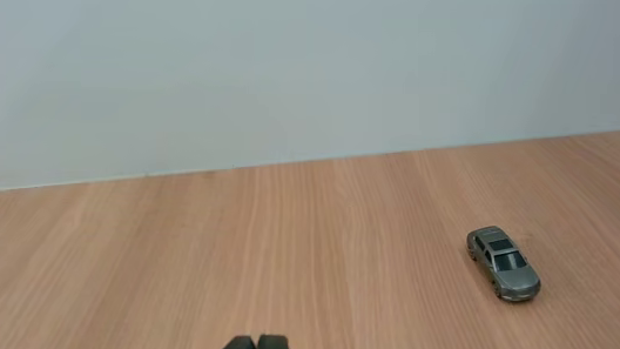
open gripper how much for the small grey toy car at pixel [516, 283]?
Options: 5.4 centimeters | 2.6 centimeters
2.6 centimeters
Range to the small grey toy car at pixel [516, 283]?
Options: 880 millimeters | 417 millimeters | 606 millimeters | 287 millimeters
287 millimeters
